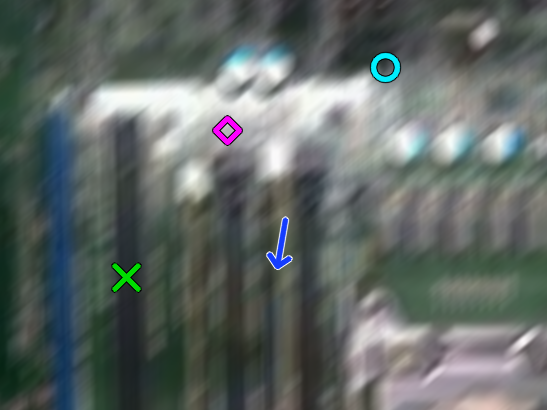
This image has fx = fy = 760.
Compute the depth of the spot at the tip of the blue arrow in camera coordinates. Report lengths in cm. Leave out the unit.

21

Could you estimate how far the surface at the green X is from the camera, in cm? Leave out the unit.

20

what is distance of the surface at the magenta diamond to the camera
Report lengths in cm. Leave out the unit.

21

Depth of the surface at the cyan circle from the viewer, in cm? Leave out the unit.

22

